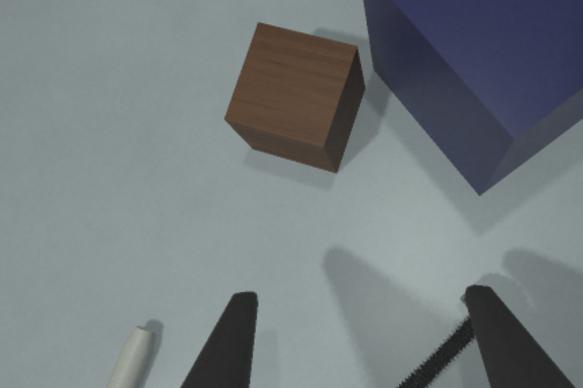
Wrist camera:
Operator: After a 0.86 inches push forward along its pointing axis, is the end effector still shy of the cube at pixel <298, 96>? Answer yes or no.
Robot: yes
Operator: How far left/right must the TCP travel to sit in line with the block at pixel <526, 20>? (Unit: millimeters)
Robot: Best guess: 39 millimeters to the right.
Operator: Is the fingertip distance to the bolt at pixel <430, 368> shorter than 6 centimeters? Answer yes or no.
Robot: yes
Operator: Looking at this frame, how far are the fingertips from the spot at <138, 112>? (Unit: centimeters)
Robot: About 12.7 centimeters.
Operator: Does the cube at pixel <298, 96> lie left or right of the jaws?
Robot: Hmm, left.
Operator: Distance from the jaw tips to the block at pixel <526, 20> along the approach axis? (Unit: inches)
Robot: 0.8 inches or so.
